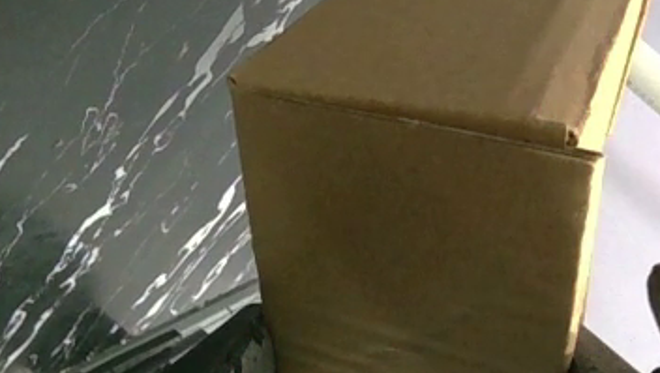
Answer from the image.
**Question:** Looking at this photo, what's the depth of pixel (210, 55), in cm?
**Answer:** It's roughly 26.6 cm from the lens.

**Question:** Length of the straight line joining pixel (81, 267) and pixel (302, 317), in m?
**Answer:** About 0.206 m.

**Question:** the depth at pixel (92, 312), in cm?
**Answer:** Pixel (92, 312) sits about 36.9 cm away.

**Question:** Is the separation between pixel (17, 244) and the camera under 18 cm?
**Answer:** No.

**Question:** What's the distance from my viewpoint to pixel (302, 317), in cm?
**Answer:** I'd say 12.4 cm.

